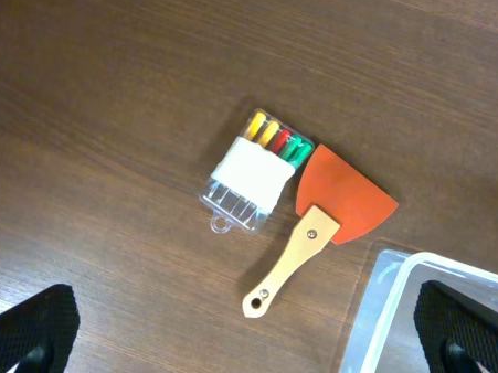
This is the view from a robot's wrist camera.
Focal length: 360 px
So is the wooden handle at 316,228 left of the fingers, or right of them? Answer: Right.
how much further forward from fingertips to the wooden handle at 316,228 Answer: 227 millimeters.
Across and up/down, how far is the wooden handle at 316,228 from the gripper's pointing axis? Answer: Right 67 millimeters, down 133 millimeters.
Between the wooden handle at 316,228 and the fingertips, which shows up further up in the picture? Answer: The wooden handle at 316,228.
